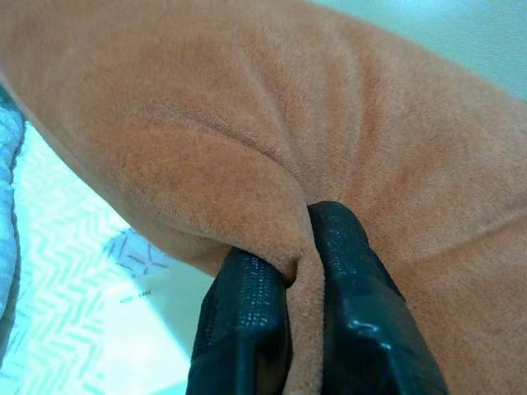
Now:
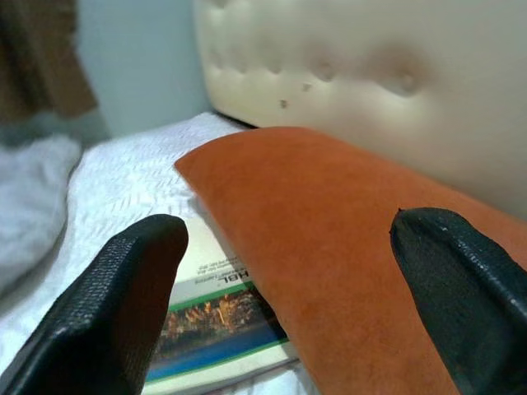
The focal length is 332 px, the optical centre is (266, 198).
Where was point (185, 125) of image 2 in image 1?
hidden
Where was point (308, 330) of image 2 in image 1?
out of view
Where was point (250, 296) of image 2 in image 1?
out of view
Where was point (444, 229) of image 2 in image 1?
on the gripper
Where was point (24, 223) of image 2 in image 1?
out of view
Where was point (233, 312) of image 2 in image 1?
out of view
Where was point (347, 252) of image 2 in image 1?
out of view
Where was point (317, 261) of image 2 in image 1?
out of view
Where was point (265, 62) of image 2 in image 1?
hidden
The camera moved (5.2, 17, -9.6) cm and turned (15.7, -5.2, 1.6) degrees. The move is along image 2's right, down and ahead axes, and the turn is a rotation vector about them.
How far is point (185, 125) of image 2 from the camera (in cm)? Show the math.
Same point in image 1: hidden, so can't triangulate
Depth by eye: about 98.6 cm
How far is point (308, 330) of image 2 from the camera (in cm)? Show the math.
Same point in image 1: out of view, so can't triangulate
Depth by eye: about 22.3 cm
